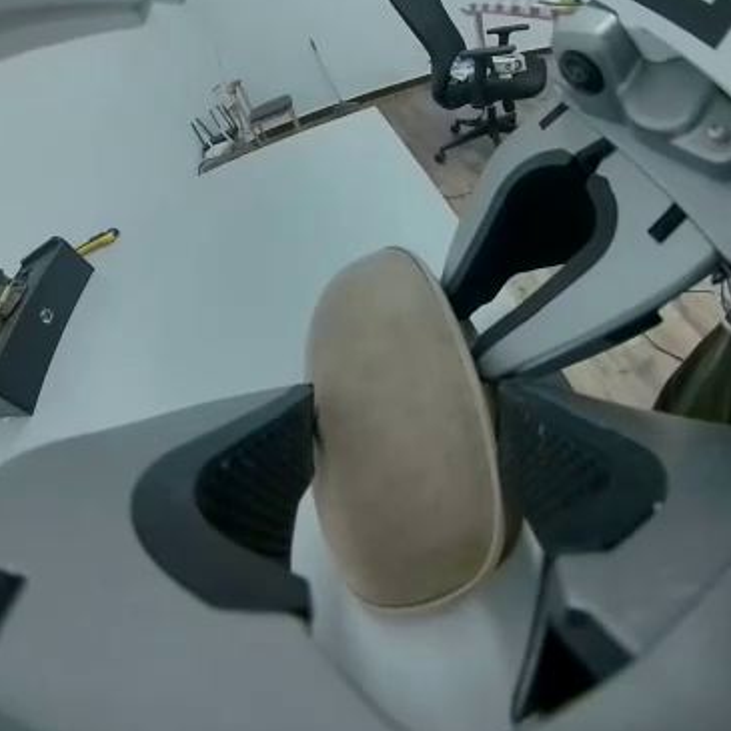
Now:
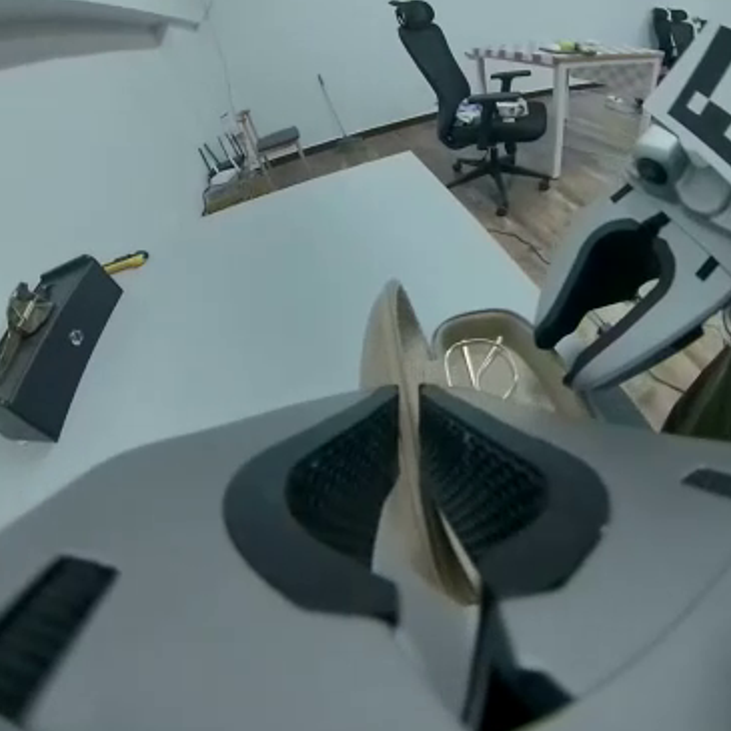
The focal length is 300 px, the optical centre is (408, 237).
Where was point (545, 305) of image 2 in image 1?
[452, 263]
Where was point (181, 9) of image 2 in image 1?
out of view
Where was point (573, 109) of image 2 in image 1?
hidden
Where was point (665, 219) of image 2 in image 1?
[609, 147]
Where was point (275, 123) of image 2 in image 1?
[268, 92]
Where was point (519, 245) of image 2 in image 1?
hidden
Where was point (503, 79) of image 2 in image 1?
[501, 34]
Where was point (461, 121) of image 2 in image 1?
[455, 79]
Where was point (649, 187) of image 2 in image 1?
[584, 101]
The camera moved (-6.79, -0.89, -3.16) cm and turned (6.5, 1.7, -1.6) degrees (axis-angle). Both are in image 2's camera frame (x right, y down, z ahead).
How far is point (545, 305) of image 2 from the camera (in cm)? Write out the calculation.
Same point in image 1: (452, 263)
Lens distortion: too large to triangulate
Estimated depth: about 17.4 cm
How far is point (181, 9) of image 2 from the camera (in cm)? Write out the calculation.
Same point in image 1: out of view, so can't triangulate
Estimated depth: about 145.3 cm
